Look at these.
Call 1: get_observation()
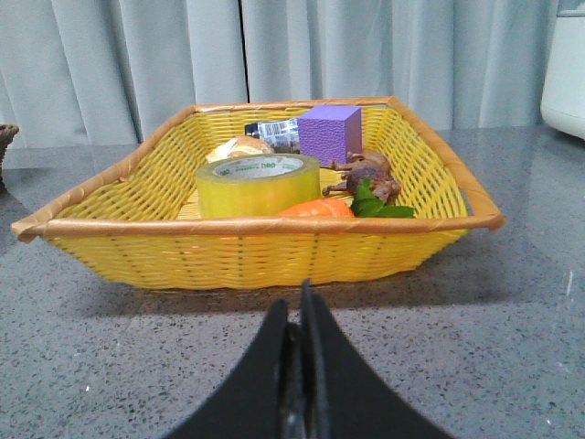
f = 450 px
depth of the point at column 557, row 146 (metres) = 0.61
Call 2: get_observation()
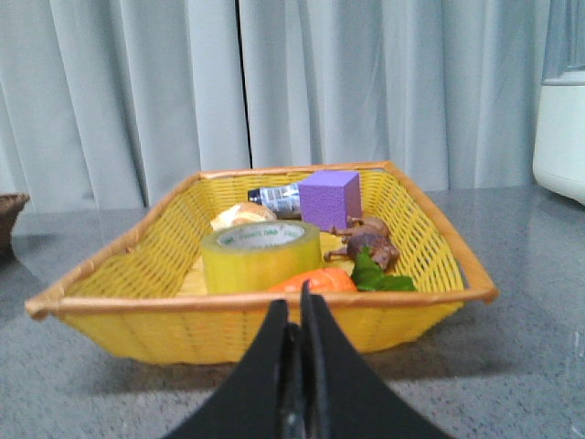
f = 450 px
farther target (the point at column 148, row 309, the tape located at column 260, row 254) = tape located at column 260, row 254
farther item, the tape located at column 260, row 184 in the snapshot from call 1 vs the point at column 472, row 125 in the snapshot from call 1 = point at column 472, row 125 in the snapshot from call 1
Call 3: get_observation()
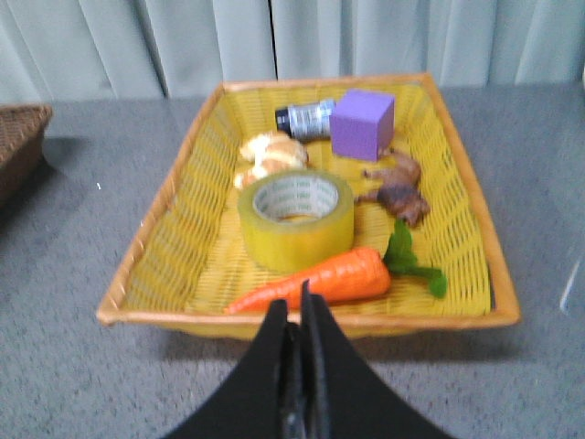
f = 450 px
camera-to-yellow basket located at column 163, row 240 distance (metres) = 0.40
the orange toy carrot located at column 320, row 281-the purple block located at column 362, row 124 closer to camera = orange toy carrot
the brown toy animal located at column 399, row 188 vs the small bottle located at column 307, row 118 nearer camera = brown toy animal
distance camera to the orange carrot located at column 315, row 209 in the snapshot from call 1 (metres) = 0.33
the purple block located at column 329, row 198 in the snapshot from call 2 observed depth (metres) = 0.54
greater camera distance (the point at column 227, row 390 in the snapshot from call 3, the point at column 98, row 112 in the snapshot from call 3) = point at column 98, row 112 in the snapshot from call 3
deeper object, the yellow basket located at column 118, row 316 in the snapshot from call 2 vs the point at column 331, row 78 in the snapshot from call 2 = point at column 331, row 78 in the snapshot from call 2
